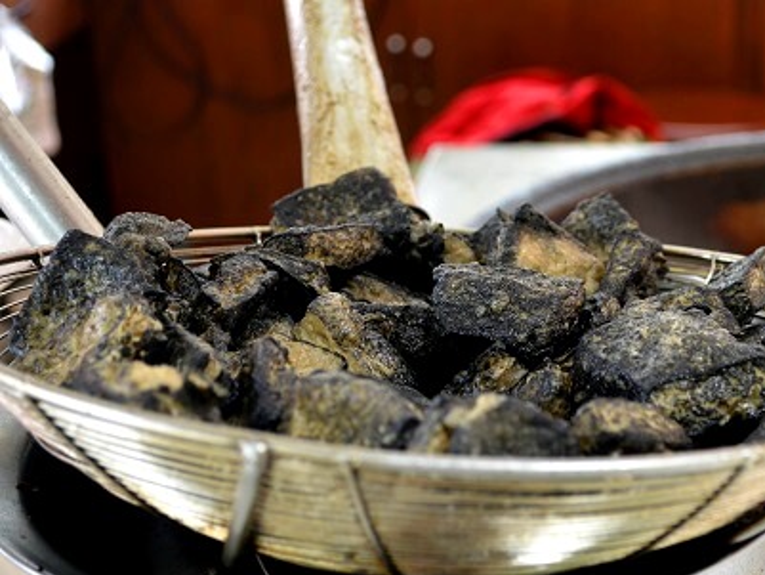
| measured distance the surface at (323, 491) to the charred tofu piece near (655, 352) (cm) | 9.9 |
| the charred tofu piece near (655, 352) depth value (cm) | 45.9 |
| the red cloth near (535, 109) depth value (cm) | 118.1 |
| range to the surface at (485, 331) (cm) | 47.9 |
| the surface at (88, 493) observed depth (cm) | 49.1 |
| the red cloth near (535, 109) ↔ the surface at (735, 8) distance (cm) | 41.5 |
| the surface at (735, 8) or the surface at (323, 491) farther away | surface at (735, 8) |
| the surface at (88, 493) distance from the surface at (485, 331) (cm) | 11.6 |
